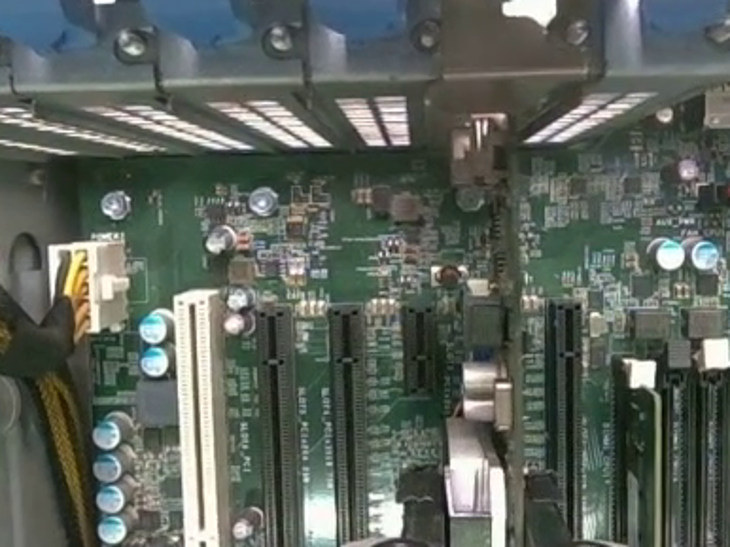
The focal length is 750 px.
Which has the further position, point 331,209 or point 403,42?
point 331,209

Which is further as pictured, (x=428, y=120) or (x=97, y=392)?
(x=97, y=392)

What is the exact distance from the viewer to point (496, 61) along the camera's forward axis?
0.332 ft

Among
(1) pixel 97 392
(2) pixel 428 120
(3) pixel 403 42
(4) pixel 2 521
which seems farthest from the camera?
(1) pixel 97 392

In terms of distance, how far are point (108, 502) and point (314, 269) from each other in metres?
0.09

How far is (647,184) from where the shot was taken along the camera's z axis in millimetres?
206

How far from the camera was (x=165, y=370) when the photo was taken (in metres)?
0.21

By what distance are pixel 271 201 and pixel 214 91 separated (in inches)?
4.14

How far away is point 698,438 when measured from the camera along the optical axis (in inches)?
8.18

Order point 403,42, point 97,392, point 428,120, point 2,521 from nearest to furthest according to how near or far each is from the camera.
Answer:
point 403,42 < point 428,120 < point 2,521 < point 97,392

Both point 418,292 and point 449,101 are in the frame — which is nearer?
point 449,101

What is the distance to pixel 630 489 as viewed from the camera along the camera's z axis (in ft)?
0.67

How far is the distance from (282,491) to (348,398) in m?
0.03

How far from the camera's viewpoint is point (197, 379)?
209 mm

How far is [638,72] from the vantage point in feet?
0.33

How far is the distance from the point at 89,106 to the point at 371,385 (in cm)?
12.2

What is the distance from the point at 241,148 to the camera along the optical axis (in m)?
0.20

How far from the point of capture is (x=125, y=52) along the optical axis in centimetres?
10.3

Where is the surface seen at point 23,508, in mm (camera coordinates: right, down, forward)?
(-88, 61, 202)

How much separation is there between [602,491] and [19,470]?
159 millimetres

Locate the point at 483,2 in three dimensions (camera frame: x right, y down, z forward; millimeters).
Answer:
(16, -37, 100)

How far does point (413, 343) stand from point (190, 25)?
129 millimetres

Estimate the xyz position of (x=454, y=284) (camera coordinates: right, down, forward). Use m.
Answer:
(0.026, 0.003, 0.212)
